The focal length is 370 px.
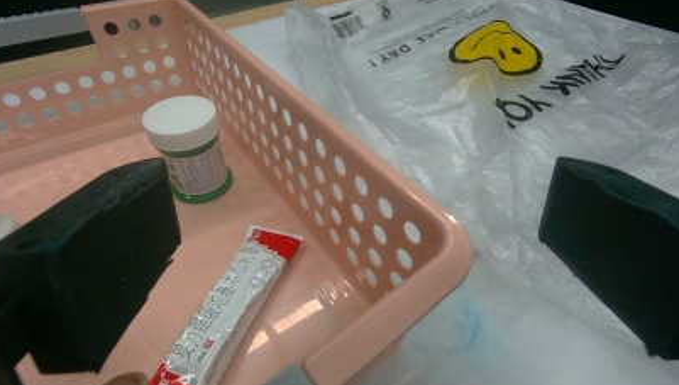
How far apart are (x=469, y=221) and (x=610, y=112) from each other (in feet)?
0.644

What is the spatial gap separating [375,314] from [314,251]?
11.4 cm

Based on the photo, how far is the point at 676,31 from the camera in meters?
0.433

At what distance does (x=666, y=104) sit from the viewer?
0.326 meters

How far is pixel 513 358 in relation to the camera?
0.171 metres

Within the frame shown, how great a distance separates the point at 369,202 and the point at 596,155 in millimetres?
223

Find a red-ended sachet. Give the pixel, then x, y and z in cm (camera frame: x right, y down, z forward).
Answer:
(226, 318), at (-5.2, 5.7, 16.7)

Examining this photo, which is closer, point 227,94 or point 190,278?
point 190,278

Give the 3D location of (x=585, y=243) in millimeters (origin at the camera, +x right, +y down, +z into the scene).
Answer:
(48, 10, 71)

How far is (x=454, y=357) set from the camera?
0.560 ft

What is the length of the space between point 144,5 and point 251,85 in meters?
0.126

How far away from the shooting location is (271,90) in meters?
0.188

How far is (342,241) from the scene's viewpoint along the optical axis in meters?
0.184

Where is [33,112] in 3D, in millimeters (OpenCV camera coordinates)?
(-215, -56, 256)

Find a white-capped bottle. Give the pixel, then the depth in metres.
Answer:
(187, 148), 0.205 metres

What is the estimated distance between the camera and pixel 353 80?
1.133 ft

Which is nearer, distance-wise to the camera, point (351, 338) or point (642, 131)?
point (351, 338)

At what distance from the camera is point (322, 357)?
0.291 feet

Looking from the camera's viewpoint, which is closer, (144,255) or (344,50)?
(144,255)
